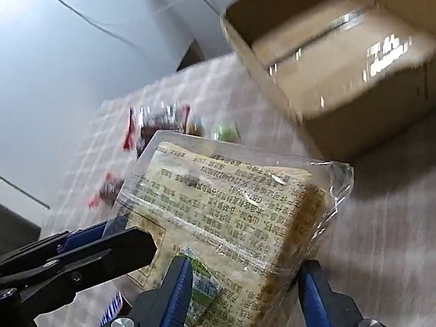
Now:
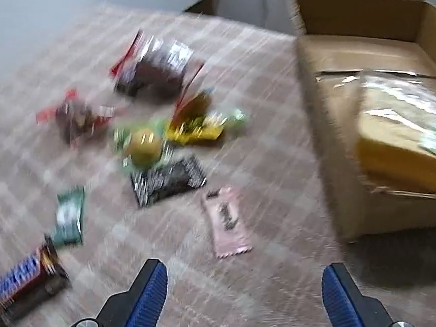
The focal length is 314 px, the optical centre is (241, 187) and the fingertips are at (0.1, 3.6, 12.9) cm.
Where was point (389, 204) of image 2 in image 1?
[326, 127]
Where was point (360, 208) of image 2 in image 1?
[313, 144]
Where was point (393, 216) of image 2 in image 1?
[343, 135]
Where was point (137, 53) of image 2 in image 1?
[137, 124]
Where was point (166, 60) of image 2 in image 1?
[158, 118]
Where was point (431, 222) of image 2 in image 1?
[387, 122]
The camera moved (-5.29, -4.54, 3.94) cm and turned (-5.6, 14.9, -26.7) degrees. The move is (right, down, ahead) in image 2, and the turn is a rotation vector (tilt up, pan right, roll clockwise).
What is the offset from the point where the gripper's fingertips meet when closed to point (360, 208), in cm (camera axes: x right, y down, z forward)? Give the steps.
In image 1: (313, 144)
Lens distortion: small
Without the rotation = (313, 144) rotated by (5.6, -14.9, 26.7) degrees = (252, 133)
Shift in x = 252 − 360 = -108 px
Pixels from centre = 252 − 241 = 11 px
Depth = (focal length × move right − pixels from centre × move ahead) ÷ shift = (314 × (-5.29) − 11 × 3.94) ÷ (-108) = (-1661.06 − 43.34) ÷ (-108) = -1704.4 ÷ (-108) = 15.8 cm
Right of the camera ≈ 6.2 cm
Down from the camera ≈ 1.1 cm
From the fingertips = (right, down, depth) − fingertips = (6.2, 1.1, 15.8) − (0.1, 3.6, 12.9) = (6.1, -2.5, 2.9) cm
Between the fingers? no
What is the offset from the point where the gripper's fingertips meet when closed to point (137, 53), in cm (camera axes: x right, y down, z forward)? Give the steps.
In image 1: (137, 124)
Lens distortion: too large to triangulate
Depth ≈ 24.6 cm
Right of the camera ≈ -9.1 cm
Down from the camera ≈ -11.7 cm
From the fingertips = (right, down, depth) − fingertips = (-9.1, -11.7, 24.6) − (0.1, 3.6, 12.9) = (-9.2, -15.3, 11.7) cm
Between the fingers? no
